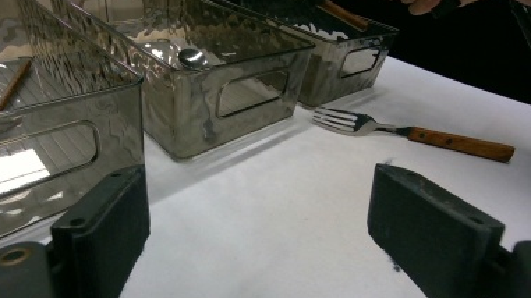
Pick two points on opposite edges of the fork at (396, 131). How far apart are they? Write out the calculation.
Physical size ≈ 20.1 cm
Edges: (314, 117), (512, 153)
Apparent size = √((512 − 314)² + (153 − 117)²) = 201 px
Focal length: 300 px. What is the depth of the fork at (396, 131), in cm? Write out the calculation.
Distance from the camera = focal length × physical size ÷ apparent size = 300 × 20.1 ÷ 201 = 30.0 cm
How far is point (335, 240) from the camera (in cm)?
20.2
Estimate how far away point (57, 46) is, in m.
0.27
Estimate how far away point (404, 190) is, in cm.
8.4
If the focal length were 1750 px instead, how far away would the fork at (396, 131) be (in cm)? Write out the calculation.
Distance from the camera = focal length × physical size ÷ apparent size = 1750 × 20.1 ÷ 201 = 175.0 cm
